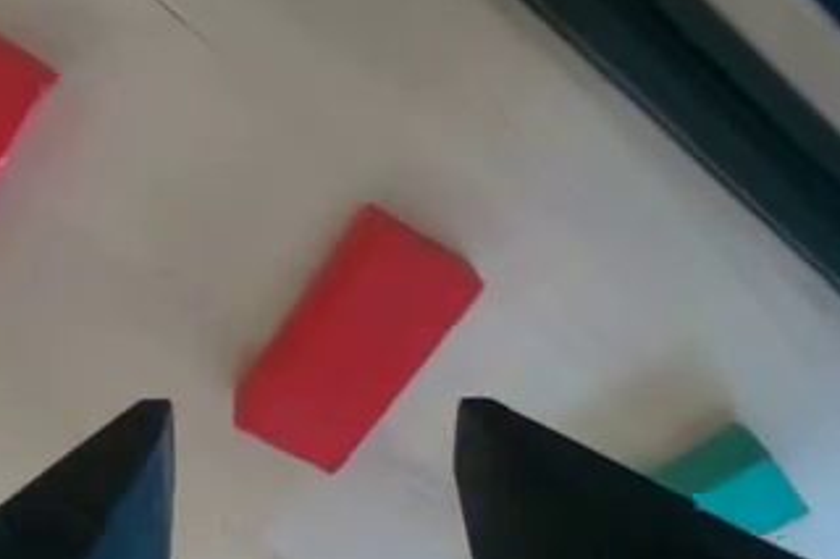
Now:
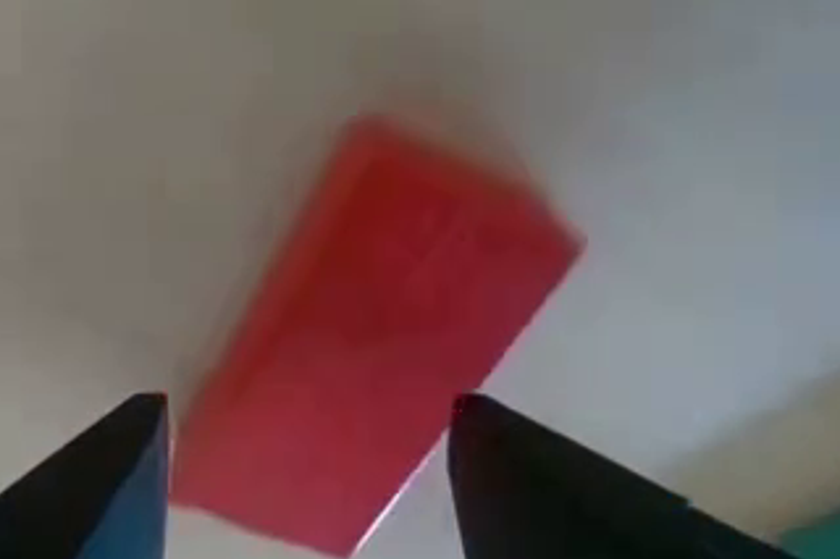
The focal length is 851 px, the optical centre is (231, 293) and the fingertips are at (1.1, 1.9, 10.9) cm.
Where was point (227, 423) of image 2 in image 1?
[270, 379]
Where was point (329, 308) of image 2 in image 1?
[339, 309]
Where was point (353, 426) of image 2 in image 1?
[349, 380]
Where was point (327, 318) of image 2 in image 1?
[338, 315]
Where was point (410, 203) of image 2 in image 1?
[389, 253]
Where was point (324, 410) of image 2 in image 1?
[332, 369]
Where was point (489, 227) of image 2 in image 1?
[433, 271]
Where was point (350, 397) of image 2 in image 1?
[348, 363]
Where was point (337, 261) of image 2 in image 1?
[345, 282]
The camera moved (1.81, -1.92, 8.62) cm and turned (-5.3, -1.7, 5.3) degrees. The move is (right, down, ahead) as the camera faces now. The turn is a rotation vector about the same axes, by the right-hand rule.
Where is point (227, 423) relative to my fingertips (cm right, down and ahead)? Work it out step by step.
In image 1: (270, 379)
Lens distortion: small
With the camera's turn undone = (270, 379) rotated by (5.3, 1.7, -5.3) degrees = (299, 295)
Shift in y = 295 - 423 = -128 px
Pixels from centre = 295 - 293 = 2 px
Depth = (focal length × move down - pixels from centre × move ahead) / shift = (851 × (-1.92) - 2 × 8.62) / (-128) = (-1633.92 - 17.24) / (-128) = -1651.16 / (-128) = 12.9 cm
Right of the camera = (x - centre x) × depth / focal length = (227 - 231) × 12.9 / 851 = -0.1 cm
Down from the camera = (y - centre y) × depth / focal length = (423 - 293) × 12.9 / 851 = 2.0 cm
From the fingertips = (right, down, depth) - fingertips = (-0.1, 2.0, 12.9) - (1.1, 1.9, 10.9) = (-1.2, 0.1, 2.0) cm
Between the fingers? no
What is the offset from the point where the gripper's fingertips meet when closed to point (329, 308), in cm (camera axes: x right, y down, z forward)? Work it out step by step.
In image 1: (339, 309)
Lens distortion: small
With the camera's turn undone = (339, 309) rotated by (5.3, 1.7, -5.3) degrees = (362, 219)
Shift in y = 219 - 308 = -89 px
Pixels from centre = 219 - 293 = -74 px
Depth = (focal length × move down - pixels from centre × move ahead) / shift = (851 × (-1.92) - (-74) × 8.62) / (-89) = (-1633.92 - (-637.88)) / (-89) = -996.04 / (-89) = 11.2 cm
Right of the camera = (x - centre x) × depth / focal length = (329 - 231) × 11.2 / 851 = 1.3 cm
Down from the camera = (y - centre y) × depth / focal length = (308 - 293) × 11.2 / 851 = 0.2 cm
From the fingertips = (right, down, depth) - fingertips = (1.3, 0.2, 11.2) - (1.1, 1.9, 10.9) = (0.2, -1.7, 0.3) cm
Between the fingers? maybe
